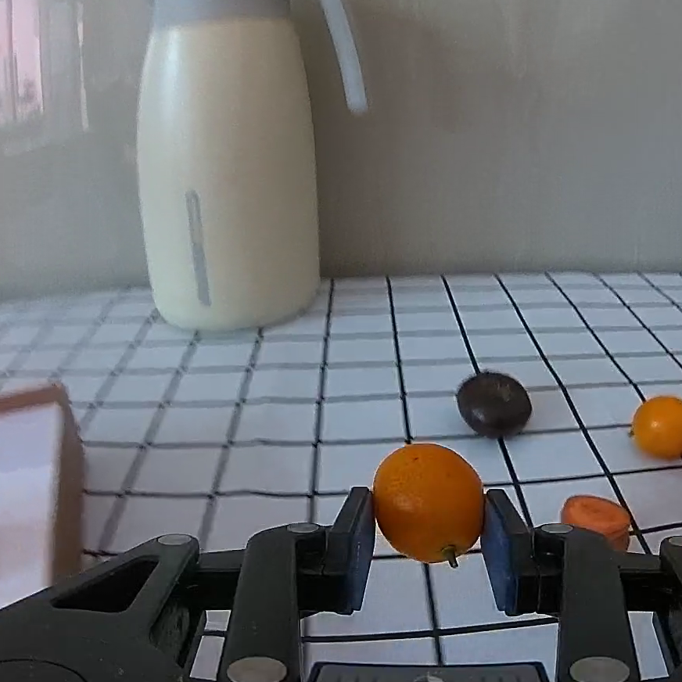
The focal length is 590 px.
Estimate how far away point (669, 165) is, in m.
0.494
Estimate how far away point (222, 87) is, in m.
0.325
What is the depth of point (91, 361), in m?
0.359
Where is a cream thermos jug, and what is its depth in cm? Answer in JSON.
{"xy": [227, 156], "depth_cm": 34.3}
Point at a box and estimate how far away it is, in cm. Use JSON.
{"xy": [1, 463], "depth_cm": 24.1}
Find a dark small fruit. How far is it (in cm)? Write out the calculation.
Position in the image: (497, 407)
Endpoints: (479, 373), (509, 434)
Size in the image = √((509 - 479)² + (434 - 373)²) = 68 px
Physical size ≈ 3.5 cm
Depth = focal length × physical size / size in the image = 590 × 3.5 / 68 = 30.4 cm
